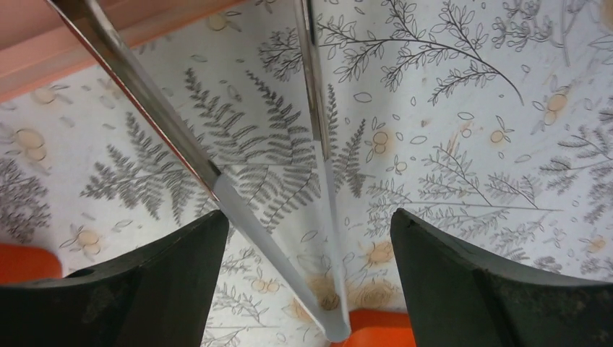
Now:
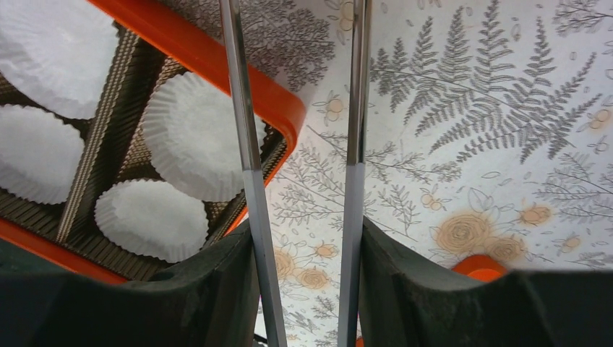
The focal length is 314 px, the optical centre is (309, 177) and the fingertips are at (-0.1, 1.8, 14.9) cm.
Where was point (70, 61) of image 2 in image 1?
out of view
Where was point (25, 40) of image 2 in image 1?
out of view
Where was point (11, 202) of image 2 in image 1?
out of view
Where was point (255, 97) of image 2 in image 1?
out of view
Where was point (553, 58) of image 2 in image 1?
[291, 104]
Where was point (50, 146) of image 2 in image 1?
out of view
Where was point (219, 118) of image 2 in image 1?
out of view
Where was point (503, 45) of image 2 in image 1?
[230, 111]
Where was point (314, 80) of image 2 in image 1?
[42, 222]
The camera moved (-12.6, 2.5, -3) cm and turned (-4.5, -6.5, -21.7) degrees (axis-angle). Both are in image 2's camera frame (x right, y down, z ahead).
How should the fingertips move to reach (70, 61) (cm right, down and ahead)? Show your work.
Same point in image 1: out of view, so can't triangulate
Depth ≈ 21.6 cm
Right of the camera ≈ -16.7 cm
Down from the camera ≈ -8.1 cm
Offset = (right, down, depth) - fingertips = (-16.7, -8.1, 21.6) - (-0.1, 1.8, 14.9) = (-16.6, -9.9, 6.7) cm
Between the fingers? no
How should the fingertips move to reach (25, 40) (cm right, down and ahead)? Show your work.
Same point in image 1: out of view, so can't triangulate
Depth ≈ 20.9 cm
Right of the camera ≈ -19.1 cm
Down from the camera ≈ -9.2 cm
Offset = (right, down, depth) - fingertips = (-19.1, -9.2, 20.9) - (-0.1, 1.8, 14.9) = (-19.0, -11.0, 6.0) cm
Between the fingers? no
